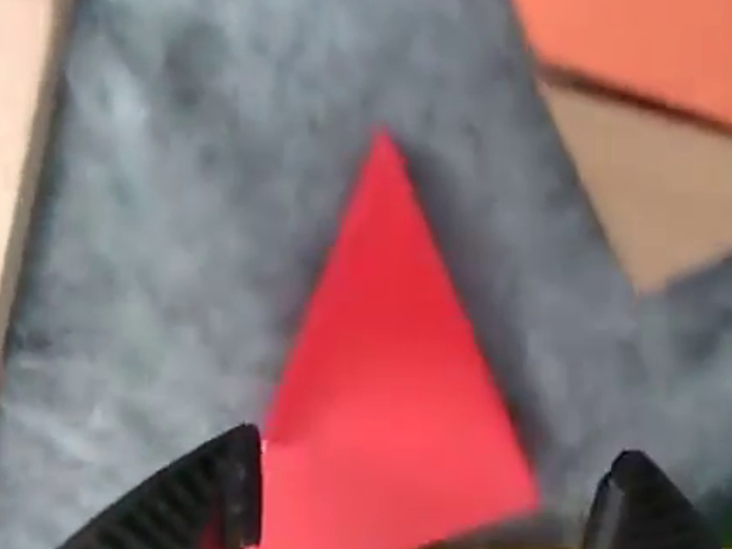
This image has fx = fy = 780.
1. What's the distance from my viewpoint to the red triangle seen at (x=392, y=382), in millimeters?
about 123 millimeters
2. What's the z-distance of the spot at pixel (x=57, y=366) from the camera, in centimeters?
about 12.9 centimeters
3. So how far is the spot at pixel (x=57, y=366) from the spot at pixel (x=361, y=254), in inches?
about 2.3 inches
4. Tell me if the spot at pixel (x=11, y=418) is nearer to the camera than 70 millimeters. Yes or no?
no
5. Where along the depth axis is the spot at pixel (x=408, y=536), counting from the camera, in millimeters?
about 136 millimeters
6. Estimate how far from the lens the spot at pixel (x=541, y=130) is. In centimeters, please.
about 11.5 centimeters
